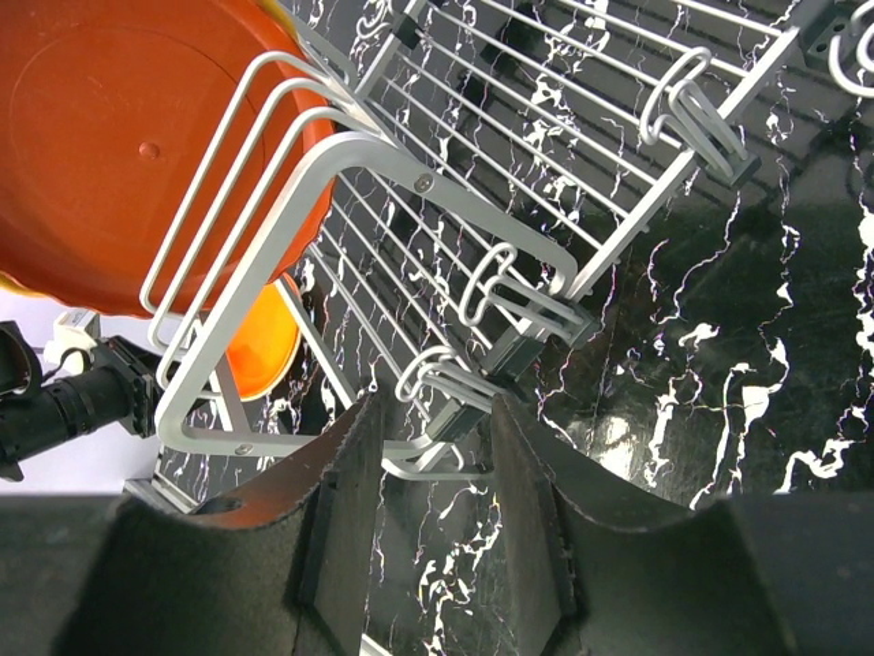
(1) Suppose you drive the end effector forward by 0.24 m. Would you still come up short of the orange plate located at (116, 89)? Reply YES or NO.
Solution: NO
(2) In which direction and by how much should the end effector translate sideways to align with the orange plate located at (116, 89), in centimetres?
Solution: Left by 14 cm
